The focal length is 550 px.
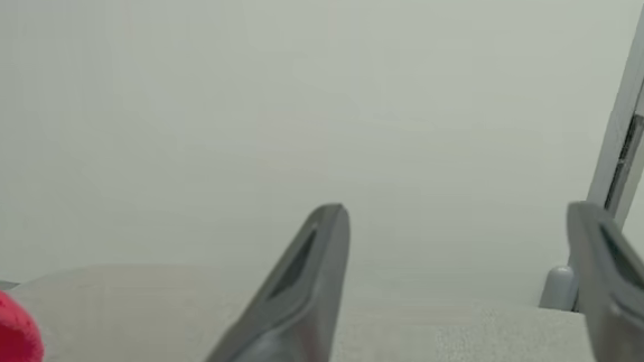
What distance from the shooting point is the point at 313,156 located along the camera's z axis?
766 mm

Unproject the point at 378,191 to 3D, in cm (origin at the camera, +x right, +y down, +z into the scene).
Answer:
(7.7, 1.4, 76.7)

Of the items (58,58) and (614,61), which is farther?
(58,58)

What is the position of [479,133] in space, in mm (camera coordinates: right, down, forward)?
(206, -63, 706)

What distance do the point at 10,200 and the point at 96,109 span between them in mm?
202

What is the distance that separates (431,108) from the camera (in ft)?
2.316

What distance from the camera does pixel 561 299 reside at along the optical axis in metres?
0.763

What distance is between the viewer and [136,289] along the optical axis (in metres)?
0.471

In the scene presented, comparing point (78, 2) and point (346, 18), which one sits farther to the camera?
point (78, 2)

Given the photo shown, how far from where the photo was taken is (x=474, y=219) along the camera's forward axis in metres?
0.754

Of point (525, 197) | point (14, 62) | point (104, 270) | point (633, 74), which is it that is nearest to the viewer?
point (104, 270)

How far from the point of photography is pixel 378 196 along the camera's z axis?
770 mm

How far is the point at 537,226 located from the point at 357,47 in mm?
350

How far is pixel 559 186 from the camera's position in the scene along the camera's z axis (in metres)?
0.710

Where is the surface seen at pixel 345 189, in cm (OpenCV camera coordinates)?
(3.3, 1.3, 77.3)

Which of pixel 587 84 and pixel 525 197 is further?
pixel 525 197

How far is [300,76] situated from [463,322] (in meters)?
0.407

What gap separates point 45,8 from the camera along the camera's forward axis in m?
0.759

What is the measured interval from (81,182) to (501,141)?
0.575 meters

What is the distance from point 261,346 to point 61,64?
791 millimetres

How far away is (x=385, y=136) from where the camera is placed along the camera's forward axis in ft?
2.407

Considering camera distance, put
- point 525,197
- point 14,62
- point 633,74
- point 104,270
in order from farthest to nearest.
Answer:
point 14,62 > point 525,197 > point 633,74 > point 104,270

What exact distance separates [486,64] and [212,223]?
442mm
